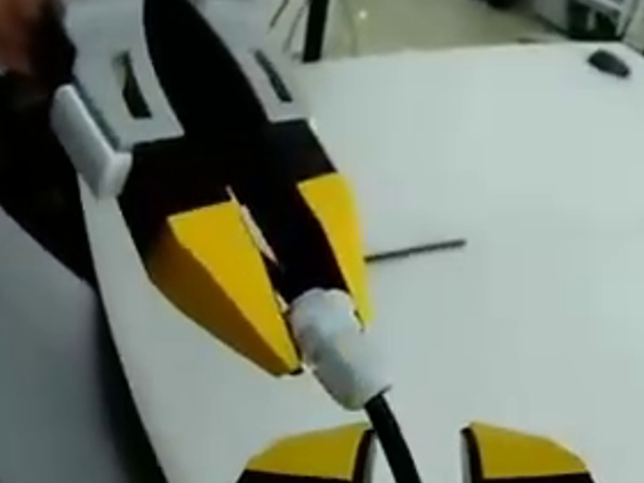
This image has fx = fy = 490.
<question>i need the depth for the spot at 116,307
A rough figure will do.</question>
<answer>I'd estimate 14 inches.</answer>
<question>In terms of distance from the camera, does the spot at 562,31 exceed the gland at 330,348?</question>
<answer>Yes</answer>
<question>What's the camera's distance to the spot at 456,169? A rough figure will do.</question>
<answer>Roughly 20 inches.</answer>
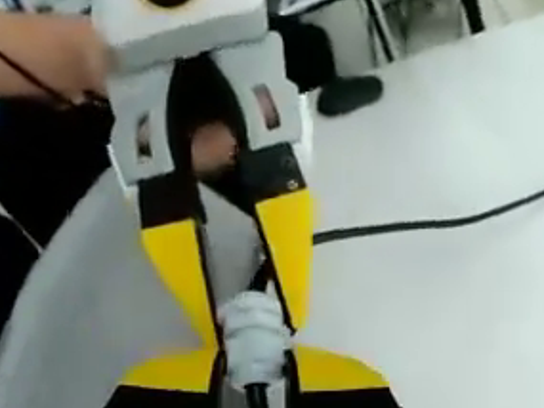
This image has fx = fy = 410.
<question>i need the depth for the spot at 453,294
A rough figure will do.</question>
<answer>I'd estimate 12 inches.</answer>
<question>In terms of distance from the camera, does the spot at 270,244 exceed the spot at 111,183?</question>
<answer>No</answer>
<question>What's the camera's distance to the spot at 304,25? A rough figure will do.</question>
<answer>Roughly 59 inches.</answer>
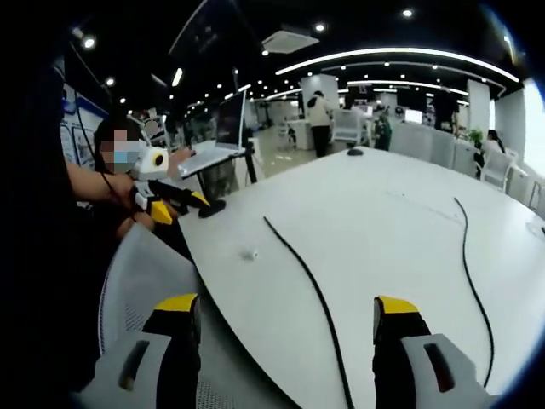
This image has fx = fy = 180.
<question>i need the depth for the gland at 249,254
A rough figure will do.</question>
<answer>I'd estimate 15 inches.</answer>
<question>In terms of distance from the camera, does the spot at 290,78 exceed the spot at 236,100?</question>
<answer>Yes</answer>
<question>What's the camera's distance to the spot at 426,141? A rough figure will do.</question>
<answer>Roughly 31 inches.</answer>
